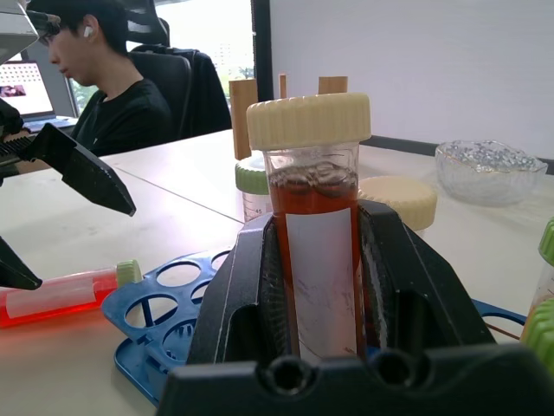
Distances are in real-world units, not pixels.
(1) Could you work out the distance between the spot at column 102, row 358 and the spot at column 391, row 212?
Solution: 0.188 metres
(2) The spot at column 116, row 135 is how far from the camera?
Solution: 0.861 metres
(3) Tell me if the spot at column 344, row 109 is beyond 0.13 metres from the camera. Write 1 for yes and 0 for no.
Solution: 0
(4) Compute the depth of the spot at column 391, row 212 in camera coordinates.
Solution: 0.085 metres
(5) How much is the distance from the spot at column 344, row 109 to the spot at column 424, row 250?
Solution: 0.035 metres
